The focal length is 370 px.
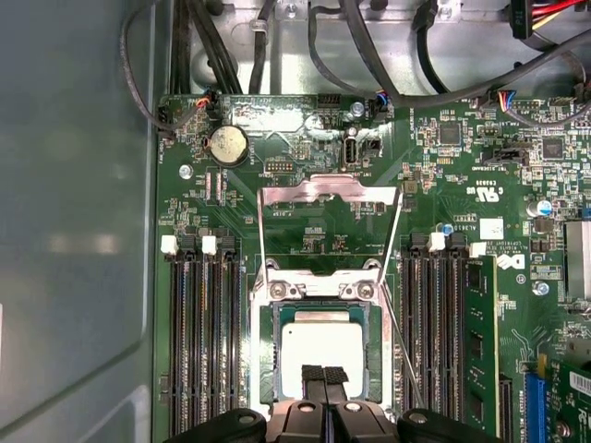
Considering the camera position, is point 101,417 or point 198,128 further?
point 198,128

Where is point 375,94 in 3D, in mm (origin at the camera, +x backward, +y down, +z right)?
(-178, -65, 40)

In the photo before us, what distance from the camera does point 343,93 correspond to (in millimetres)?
214

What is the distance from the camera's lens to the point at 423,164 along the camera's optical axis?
0.20 m

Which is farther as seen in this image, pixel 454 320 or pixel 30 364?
pixel 454 320

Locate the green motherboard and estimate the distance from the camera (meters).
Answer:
(461, 193), 0.202 meters

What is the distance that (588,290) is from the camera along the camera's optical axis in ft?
0.62

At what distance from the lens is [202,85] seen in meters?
0.22

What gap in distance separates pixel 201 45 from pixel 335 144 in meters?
0.10

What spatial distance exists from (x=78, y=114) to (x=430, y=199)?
6.73 inches

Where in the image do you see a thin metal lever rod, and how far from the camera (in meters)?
(399, 337), 0.191 meters

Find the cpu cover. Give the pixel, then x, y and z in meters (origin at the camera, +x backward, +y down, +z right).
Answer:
[328,189], at (-0.151, -0.015, 0.014)

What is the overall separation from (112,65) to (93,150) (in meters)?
0.04

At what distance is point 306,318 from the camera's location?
19.1 cm

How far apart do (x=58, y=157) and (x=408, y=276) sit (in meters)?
0.17

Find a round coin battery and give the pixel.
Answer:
[227, 144]

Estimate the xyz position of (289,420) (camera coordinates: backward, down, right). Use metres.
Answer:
(-0.089, 0.047, -0.001)

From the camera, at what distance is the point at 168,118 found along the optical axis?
0.20 m

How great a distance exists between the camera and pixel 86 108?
13.9 cm

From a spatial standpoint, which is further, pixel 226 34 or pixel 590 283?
pixel 226 34

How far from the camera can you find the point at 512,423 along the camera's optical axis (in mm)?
192
